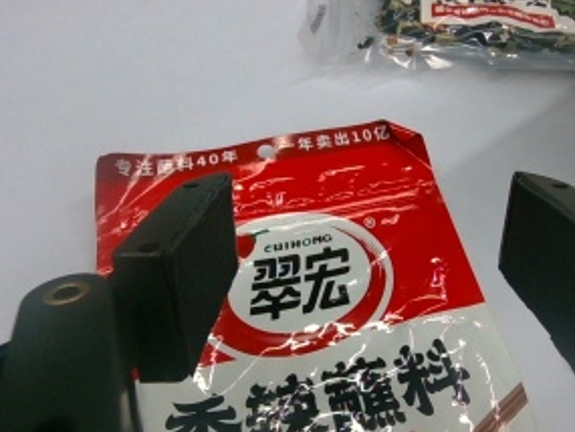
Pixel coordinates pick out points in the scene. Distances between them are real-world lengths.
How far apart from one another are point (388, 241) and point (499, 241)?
0.177 ft

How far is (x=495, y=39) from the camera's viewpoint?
25.0cm

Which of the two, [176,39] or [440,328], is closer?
[440,328]

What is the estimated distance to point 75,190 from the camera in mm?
226

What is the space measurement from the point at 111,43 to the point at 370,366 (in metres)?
0.250

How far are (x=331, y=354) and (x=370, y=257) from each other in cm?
4.6

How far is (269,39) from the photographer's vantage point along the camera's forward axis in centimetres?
28.5

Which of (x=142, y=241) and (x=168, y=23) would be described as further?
(x=168, y=23)

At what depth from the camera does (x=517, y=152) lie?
8.83 inches

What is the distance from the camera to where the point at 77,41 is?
0.957ft

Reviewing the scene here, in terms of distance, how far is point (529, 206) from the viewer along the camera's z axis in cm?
9.4

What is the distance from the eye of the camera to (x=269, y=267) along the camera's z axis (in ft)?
0.624

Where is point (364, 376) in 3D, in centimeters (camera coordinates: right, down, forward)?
(2.9, 6.1, 16.2)

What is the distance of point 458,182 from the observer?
0.709 ft

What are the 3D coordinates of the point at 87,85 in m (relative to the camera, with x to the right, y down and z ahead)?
(-0.113, -0.075, 0.268)

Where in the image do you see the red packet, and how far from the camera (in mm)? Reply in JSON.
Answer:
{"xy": [339, 283], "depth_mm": 186}

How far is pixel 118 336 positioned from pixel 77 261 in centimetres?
15.1

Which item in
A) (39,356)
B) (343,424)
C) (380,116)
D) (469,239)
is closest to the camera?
(39,356)
